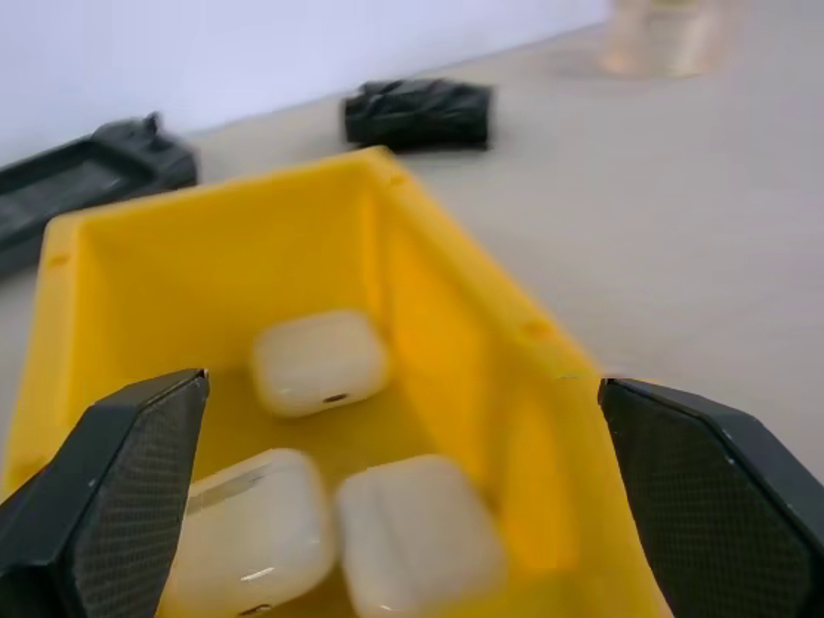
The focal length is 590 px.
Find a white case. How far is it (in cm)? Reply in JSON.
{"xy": [286, 558], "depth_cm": 15.7}
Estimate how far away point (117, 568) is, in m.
0.065
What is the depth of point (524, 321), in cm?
14.2
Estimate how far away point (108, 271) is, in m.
0.217
